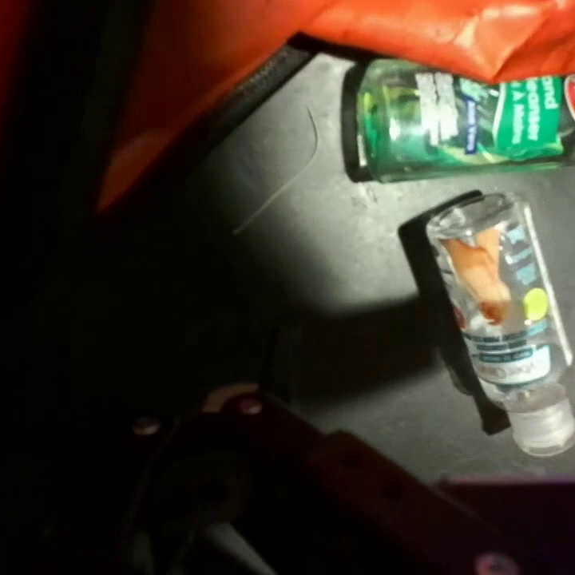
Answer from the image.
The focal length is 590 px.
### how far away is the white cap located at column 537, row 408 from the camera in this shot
0.213 m

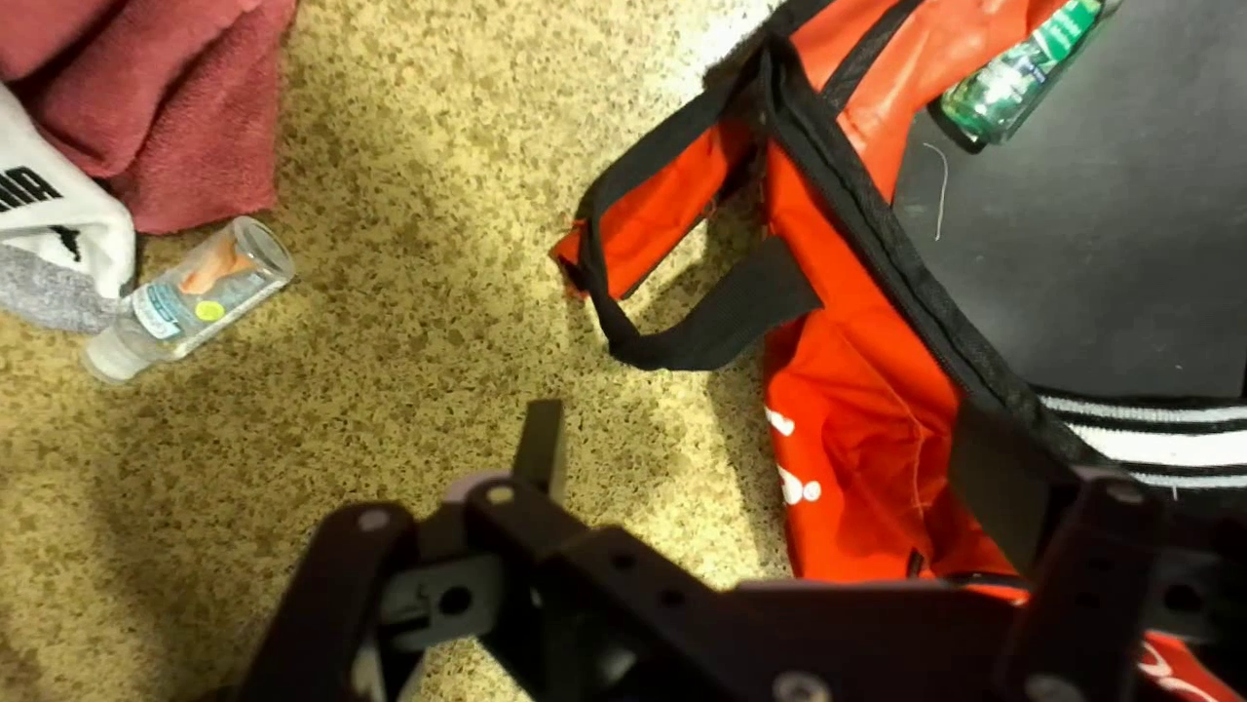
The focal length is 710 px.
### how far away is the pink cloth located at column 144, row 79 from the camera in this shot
0.288 m

